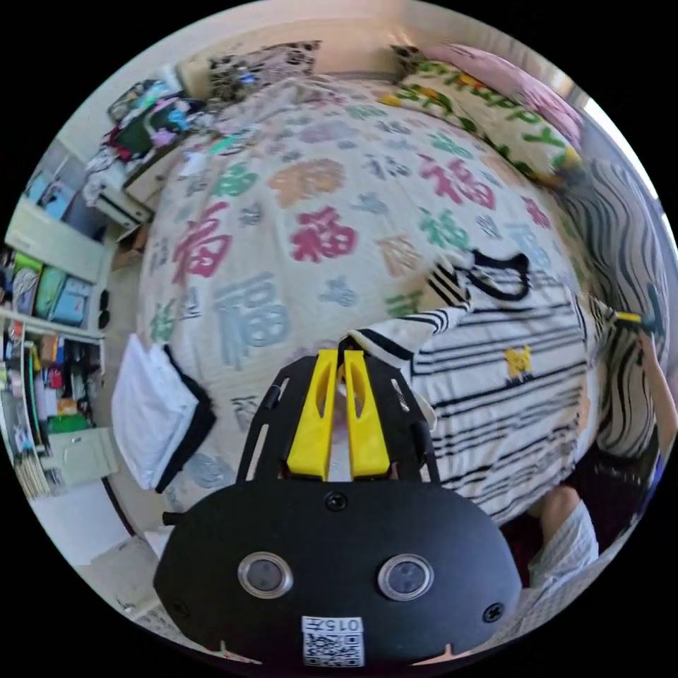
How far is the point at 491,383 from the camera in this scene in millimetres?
335

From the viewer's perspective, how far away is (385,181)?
39.0 cm

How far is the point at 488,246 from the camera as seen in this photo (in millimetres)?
366

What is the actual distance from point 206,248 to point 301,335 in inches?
13.49

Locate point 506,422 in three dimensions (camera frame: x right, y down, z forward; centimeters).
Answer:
(35.9, 16.7, 32.5)

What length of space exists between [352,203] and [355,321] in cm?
28.5

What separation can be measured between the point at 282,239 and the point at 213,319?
0.226m

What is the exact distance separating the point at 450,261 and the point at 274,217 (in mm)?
407

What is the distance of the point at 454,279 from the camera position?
1.143 feet

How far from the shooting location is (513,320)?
13.61 inches

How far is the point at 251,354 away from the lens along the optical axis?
1.166ft

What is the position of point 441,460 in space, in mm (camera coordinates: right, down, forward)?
(192, 220, 319)

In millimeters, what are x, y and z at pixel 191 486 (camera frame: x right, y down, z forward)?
(-368, 340, 320)

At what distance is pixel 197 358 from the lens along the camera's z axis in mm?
358

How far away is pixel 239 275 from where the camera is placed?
373mm

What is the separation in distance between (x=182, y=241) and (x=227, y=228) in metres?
0.152

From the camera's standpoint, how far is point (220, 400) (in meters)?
0.347

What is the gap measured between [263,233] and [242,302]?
0.167m
